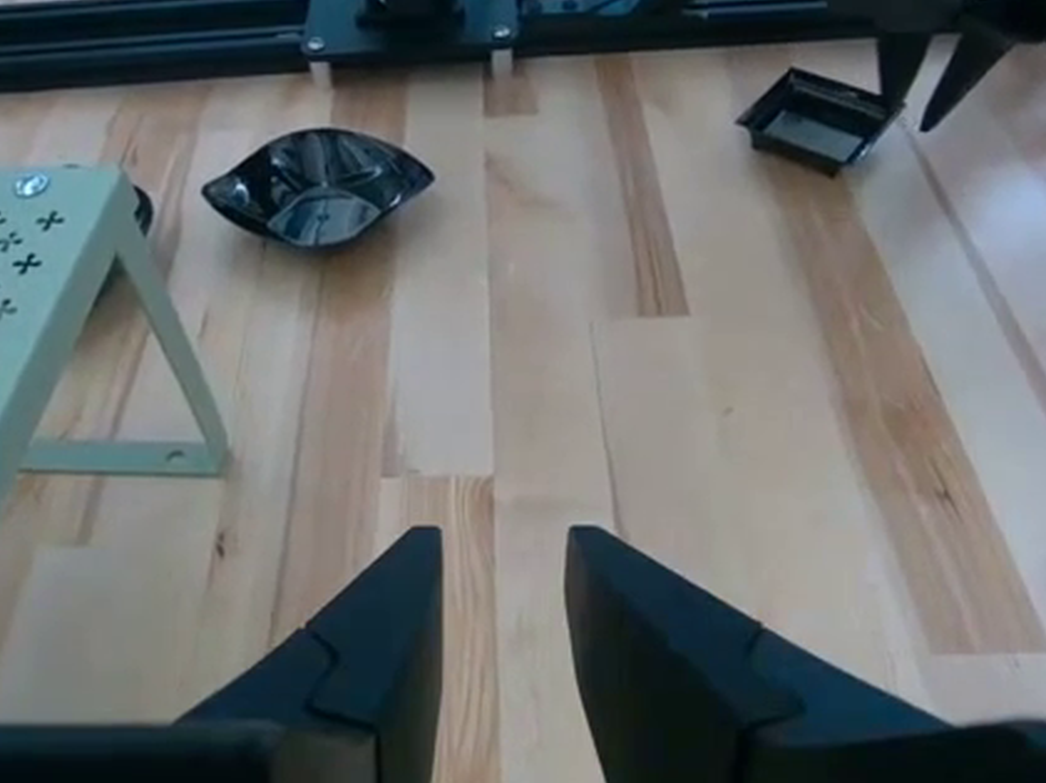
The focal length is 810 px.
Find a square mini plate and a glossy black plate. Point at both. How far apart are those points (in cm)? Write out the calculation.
Square mini plate: at (818, 120), depth ≈ 41.1 cm
Glossy black plate: at (326, 180), depth ≈ 39.0 cm
Offset across the image ≈ 25.3 cm
Depth offset = 41.1 − 39.0 = 2.1 cm
Distance = √(offset across the image² + depth offset²) = √(25.3² + 2.1²) = 25.4 cm
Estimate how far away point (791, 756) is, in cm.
5.3
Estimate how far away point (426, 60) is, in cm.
47.0
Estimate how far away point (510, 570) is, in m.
0.287
